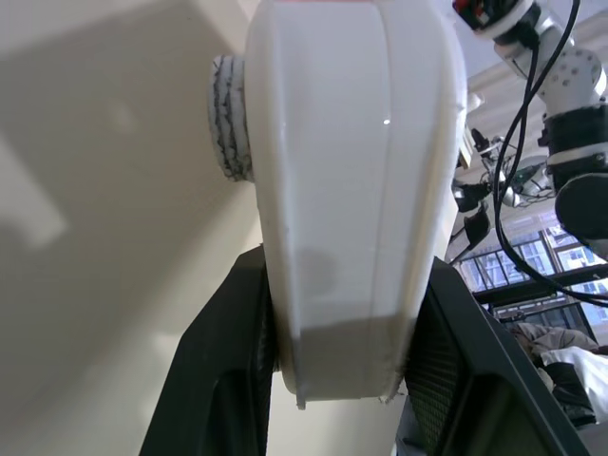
excess range of the spot at (195, 15) relative to the spot at (199, 335):
0.100 meters
the spot at (452, 412) distance from viewpoint:
0.060 meters
the spot at (559, 185) behind the spot at (151, 344) (depth):
0.250 meters
the spot at (452, 412) / the spot at (195, 15) distance:
0.177 meters
the spot at (365, 27) depth estimate:
0.058 meters
